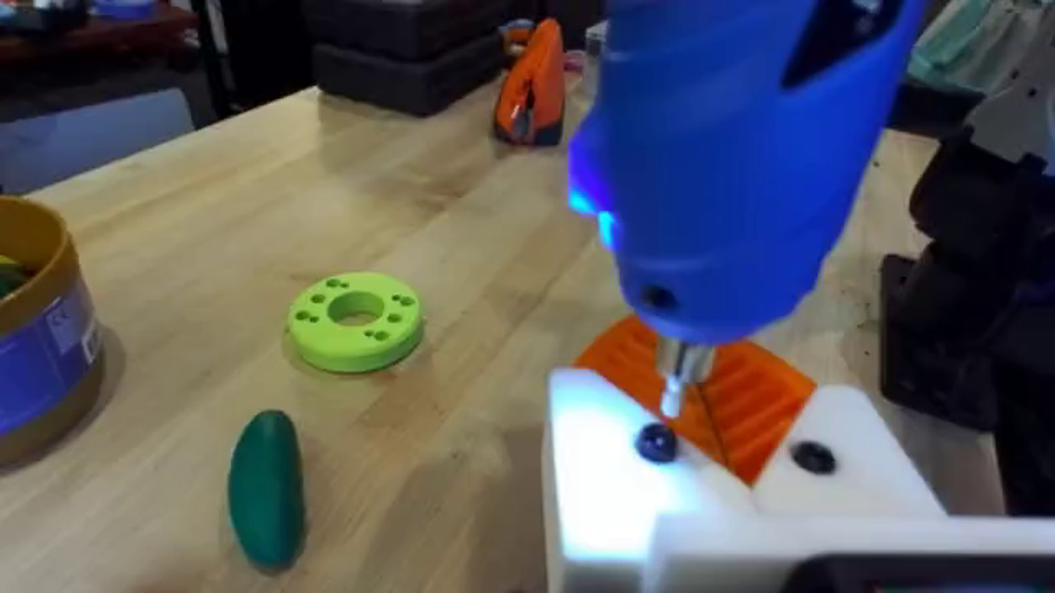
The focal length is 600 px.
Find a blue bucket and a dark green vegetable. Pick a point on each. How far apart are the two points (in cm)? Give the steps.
Blue bucket: pixel (37, 353), depth ≈ 29.3 cm
Dark green vegetable: pixel (267, 483), depth ≈ 28.7 cm
Offset across the image ≈ 13.1 cm
Depth offset = 29.3 − 28.7 = 0.6 cm
Total distance = √(offset across the image² + depth offset²) = √(13.1² + 0.6²) = 13.1 cm
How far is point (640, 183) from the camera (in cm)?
11.8
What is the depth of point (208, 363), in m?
0.387
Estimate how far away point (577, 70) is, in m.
0.931
